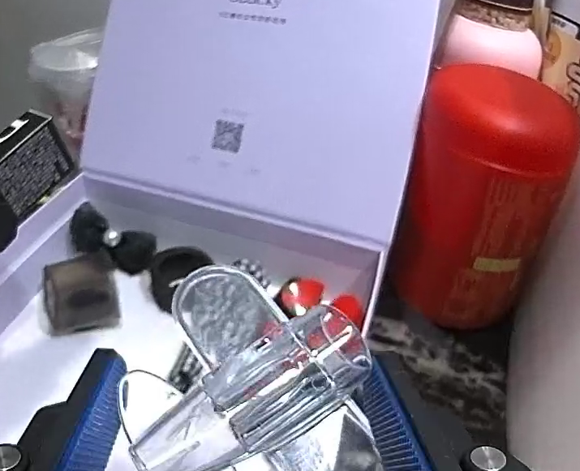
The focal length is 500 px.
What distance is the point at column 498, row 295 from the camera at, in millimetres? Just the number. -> 297
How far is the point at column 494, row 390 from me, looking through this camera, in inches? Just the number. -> 11.3
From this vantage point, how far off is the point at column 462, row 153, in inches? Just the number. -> 9.9
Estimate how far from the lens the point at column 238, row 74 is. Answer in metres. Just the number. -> 0.298
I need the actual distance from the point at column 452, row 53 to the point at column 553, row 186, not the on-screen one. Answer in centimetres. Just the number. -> 12.0
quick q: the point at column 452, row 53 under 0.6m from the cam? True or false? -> true
